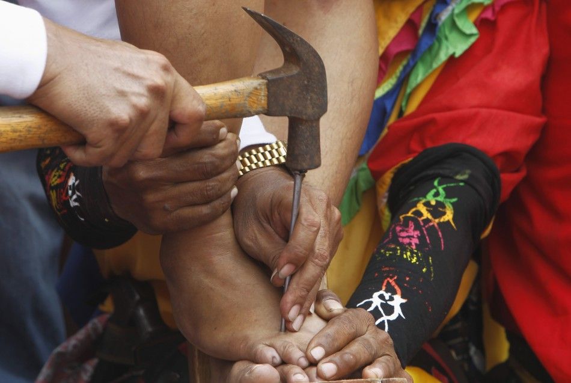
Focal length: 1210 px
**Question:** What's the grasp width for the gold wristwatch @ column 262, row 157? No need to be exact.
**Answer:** 19 millimeters

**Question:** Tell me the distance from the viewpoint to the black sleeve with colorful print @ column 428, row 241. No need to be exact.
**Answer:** 1204 millimeters

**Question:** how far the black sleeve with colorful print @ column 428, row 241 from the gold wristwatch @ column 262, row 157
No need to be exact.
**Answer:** 200 millimeters

